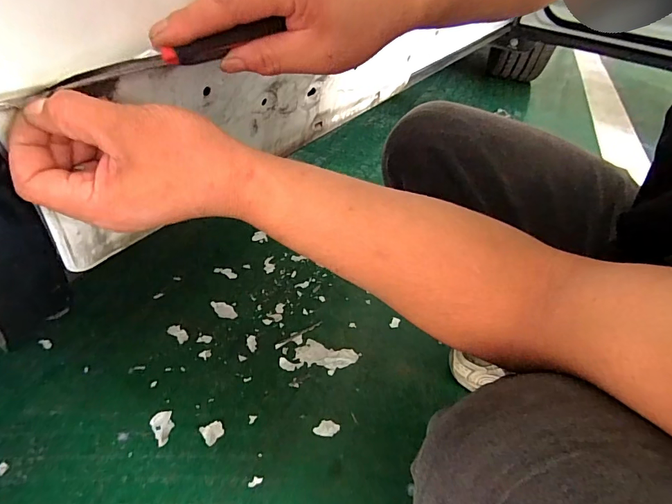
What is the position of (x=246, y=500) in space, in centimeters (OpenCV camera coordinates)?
(-11.4, 31.8, 52.1)

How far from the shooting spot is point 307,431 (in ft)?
1.95

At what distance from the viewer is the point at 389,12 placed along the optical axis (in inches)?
10.89

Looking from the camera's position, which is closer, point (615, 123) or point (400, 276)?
point (400, 276)

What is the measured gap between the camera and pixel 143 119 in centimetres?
23.2

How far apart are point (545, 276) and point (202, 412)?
526 mm

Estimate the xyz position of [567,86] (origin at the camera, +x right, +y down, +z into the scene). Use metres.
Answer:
(1.068, -0.763, 1.879)

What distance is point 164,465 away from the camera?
547 mm

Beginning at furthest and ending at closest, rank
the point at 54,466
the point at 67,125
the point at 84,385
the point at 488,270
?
the point at 84,385 > the point at 54,466 > the point at 488,270 > the point at 67,125

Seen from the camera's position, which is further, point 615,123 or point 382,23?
point 615,123

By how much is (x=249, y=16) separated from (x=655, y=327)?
0.28m

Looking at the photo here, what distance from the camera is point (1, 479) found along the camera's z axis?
20.43 inches

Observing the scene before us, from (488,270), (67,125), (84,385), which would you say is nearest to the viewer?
(67,125)

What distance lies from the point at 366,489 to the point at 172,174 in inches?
19.30

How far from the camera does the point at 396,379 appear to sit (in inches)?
26.04

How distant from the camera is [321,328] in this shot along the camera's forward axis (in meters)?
0.73

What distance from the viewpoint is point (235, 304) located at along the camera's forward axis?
0.77m

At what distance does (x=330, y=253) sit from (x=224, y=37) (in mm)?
156

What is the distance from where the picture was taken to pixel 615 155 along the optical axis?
5.202 ft

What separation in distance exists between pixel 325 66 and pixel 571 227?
0.31 meters

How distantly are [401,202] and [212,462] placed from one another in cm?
47.3

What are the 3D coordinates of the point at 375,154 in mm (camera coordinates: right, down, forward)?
(126, -307, 1282)

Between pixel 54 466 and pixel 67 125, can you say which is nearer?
pixel 67 125
